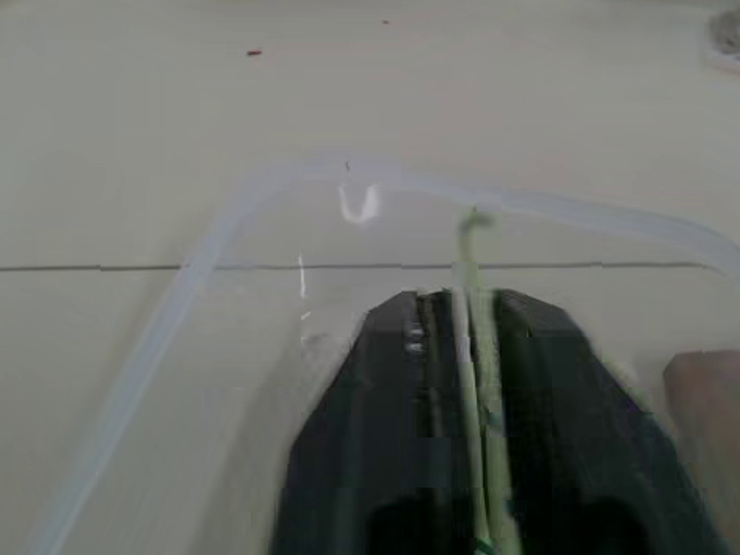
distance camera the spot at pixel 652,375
191 mm

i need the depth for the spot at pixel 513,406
71 mm

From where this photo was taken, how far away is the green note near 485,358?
79 mm

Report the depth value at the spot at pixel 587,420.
62 mm

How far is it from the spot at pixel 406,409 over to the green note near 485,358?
17 mm

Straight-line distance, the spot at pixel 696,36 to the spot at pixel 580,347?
324 mm

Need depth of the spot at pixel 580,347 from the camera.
72 mm

